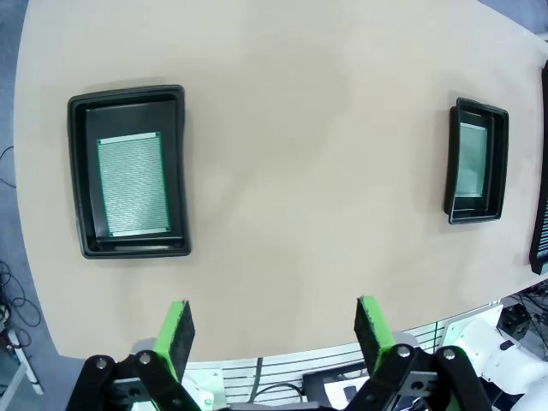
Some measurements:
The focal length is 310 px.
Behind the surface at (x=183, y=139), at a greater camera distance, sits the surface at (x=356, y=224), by 3.9in.
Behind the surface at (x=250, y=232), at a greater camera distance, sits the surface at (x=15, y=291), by 28.8in.
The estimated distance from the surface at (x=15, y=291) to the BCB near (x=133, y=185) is 56.5in.
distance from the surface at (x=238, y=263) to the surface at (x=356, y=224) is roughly 6.6in
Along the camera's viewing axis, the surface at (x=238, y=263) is 15.4in out.
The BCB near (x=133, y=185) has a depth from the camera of 13.4in.
